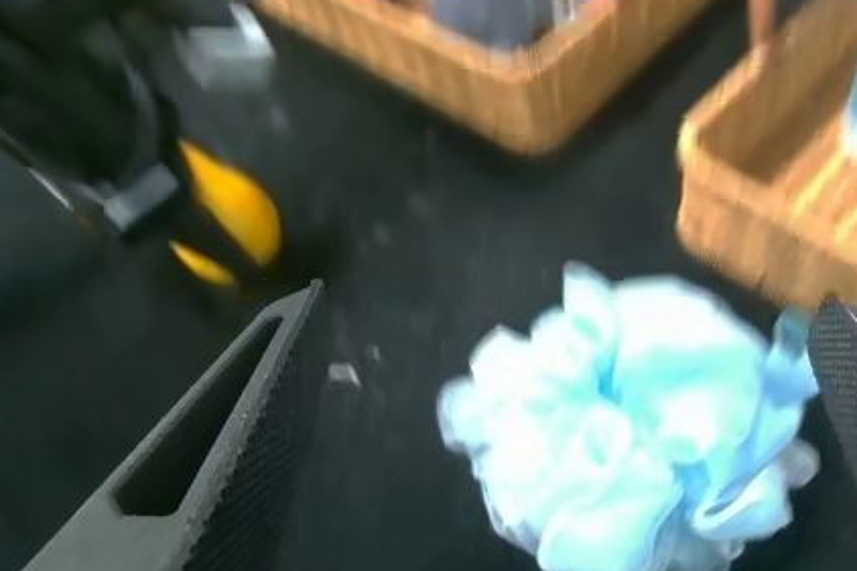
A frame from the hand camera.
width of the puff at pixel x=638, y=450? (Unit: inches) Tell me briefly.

For the puff at pixel x=638, y=450, the width is 5.2in.

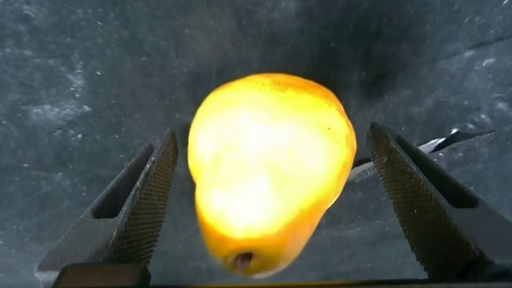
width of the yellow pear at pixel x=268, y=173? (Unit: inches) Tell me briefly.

For the yellow pear at pixel x=268, y=173, the width is 2.2in.

